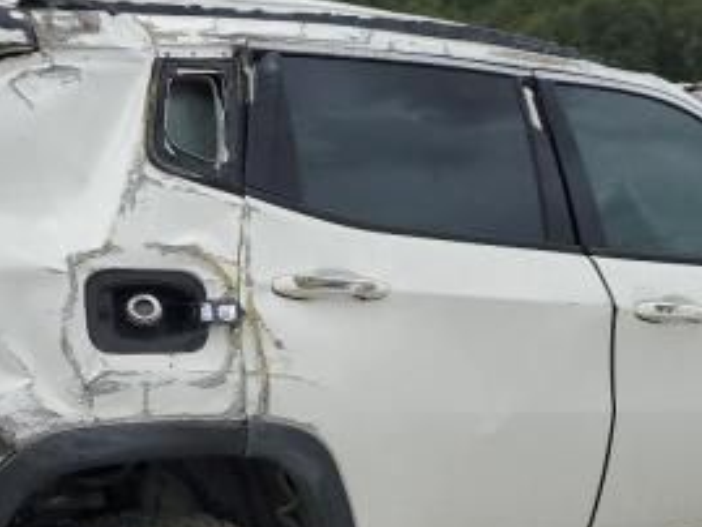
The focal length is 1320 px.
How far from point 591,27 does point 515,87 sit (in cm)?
7440

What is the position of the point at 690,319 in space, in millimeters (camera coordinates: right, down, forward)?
(831, 141, 3282)

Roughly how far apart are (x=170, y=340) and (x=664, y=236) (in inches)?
56.1

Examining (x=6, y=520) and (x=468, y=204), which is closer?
(x=6, y=520)

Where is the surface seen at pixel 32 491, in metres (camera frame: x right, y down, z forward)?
(-0.60, 0.43, 2.43)

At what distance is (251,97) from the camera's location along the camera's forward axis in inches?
112

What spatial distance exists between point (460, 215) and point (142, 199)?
0.79 metres

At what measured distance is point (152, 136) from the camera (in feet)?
8.79

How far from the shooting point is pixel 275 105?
2.87m

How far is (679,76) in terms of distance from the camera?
67.6 metres

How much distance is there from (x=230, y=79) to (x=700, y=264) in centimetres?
134

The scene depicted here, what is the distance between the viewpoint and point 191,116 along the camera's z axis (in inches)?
109

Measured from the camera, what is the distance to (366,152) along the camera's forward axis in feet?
9.73

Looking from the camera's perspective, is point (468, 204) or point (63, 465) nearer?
point (63, 465)

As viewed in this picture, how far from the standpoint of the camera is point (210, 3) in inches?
118

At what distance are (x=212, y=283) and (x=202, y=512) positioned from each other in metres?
0.56

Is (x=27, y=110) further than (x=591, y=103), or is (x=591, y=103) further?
(x=591, y=103)

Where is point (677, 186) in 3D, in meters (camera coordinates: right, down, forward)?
(0.84, -0.20, 3.50)

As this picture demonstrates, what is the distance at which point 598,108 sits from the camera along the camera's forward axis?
340 centimetres

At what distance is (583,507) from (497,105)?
3.24 feet

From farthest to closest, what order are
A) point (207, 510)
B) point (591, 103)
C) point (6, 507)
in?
point (591, 103), point (207, 510), point (6, 507)

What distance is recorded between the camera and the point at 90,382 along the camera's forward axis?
97.8 inches

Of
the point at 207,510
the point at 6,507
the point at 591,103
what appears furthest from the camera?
the point at 591,103
